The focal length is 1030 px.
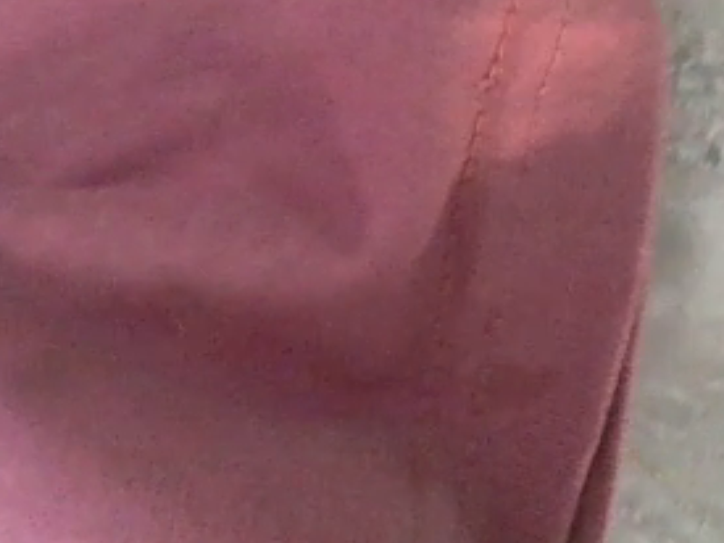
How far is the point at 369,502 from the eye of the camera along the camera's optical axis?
12.1 cm

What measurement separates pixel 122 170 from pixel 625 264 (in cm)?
7.0

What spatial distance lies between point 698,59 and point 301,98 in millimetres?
51

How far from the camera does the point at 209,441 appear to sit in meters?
0.13

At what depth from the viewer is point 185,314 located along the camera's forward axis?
0.14 meters

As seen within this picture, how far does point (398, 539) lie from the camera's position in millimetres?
116

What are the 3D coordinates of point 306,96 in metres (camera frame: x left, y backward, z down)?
(0.007, -0.136, -0.023)

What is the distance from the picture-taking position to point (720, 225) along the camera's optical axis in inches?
4.90

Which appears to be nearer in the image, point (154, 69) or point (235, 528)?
point (235, 528)

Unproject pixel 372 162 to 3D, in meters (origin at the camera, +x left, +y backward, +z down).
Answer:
(-0.001, -0.134, -0.014)

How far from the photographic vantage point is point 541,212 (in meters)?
0.13

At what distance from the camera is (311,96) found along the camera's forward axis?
136 mm

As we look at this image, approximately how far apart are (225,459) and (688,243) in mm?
63

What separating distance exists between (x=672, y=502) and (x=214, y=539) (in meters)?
0.06

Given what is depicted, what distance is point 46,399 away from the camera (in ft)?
0.45

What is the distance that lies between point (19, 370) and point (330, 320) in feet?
0.14

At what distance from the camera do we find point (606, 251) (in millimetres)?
127

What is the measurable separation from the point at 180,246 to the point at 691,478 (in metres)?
0.07

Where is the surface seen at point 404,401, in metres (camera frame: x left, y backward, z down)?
(-0.006, -0.133, 0.017)
